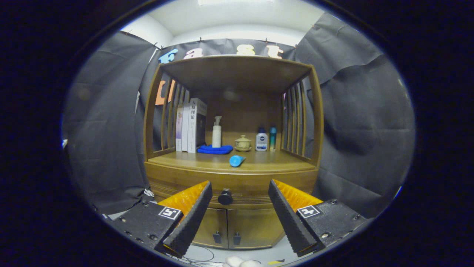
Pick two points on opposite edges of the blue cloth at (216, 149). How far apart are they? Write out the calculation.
Actual span ≈ 15.6 cm
Edge pixels: (197, 149), (232, 150)
Span in the image = √((232 - 197)² + (150 - 149)²) = 35 px
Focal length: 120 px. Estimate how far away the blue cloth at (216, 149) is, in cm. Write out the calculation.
Depth = focal length · actual span / span in the image = 120 · 15.6 / 35 = 53.5 cm
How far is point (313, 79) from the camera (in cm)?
31.4
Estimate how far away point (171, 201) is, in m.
0.082
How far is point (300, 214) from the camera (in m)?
0.062
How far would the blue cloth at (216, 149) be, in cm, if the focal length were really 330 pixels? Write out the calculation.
Depth = focal length · actual span / span in the image = 330 · 15.6 / 35 = 147.1 cm
